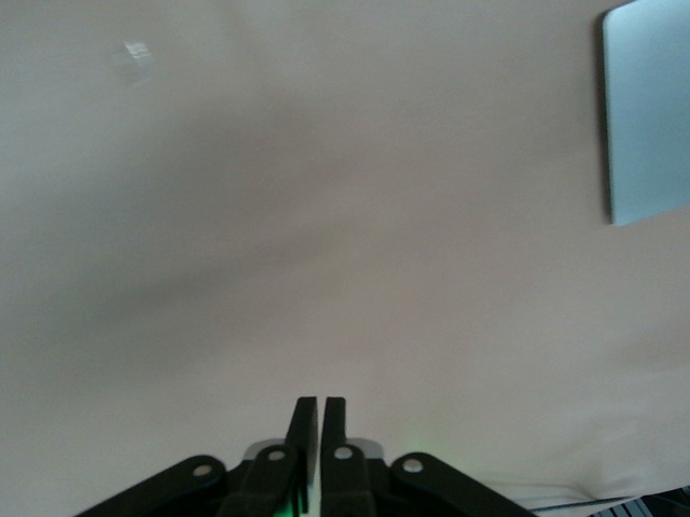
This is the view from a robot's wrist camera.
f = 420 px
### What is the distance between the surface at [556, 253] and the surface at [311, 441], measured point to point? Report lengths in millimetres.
The distance is about 407 millimetres.

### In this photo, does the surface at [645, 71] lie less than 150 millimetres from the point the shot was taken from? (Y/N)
N

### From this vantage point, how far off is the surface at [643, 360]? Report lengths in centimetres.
55.4 centimetres.

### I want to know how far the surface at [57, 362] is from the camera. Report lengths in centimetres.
I'd say 47.8 centimetres.

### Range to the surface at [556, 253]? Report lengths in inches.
That's 18.1 inches.

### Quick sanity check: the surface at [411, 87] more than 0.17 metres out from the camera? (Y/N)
Y

